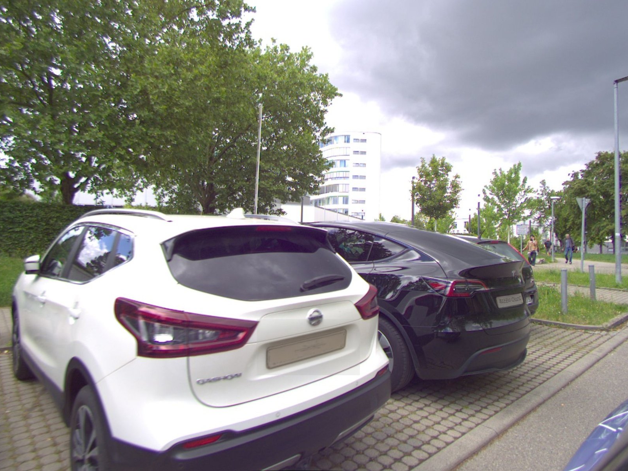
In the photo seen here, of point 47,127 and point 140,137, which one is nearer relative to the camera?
point 47,127

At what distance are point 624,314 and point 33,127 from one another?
1449 centimetres

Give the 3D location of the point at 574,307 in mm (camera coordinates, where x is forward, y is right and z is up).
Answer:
(7310, 4729, -1254)

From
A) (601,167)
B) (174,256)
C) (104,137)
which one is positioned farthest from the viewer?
(601,167)

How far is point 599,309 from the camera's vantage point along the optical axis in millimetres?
7478

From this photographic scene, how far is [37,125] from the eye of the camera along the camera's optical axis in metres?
10.5

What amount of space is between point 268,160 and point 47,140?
12729mm

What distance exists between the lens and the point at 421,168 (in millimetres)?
19853

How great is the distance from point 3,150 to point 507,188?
2719cm

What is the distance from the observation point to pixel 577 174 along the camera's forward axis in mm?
40774

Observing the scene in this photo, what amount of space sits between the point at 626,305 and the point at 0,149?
17.1 m

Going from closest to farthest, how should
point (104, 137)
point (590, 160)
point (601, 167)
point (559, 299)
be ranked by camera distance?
point (559, 299), point (104, 137), point (601, 167), point (590, 160)

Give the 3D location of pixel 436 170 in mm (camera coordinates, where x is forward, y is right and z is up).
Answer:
(20063, 6225, 3188)

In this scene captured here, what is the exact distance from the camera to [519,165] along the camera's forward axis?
26593mm

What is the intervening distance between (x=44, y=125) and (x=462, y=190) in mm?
17788

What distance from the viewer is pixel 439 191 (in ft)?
63.4

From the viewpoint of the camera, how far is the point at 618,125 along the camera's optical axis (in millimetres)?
11860

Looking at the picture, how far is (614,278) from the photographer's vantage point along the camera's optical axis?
12056 millimetres

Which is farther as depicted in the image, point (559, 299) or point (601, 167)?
point (601, 167)

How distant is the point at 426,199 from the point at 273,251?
18.7m

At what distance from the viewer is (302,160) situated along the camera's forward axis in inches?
928

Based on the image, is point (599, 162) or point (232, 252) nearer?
point (232, 252)

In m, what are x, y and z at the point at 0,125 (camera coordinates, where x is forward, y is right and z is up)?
(11.18, -9.33, 3.15)
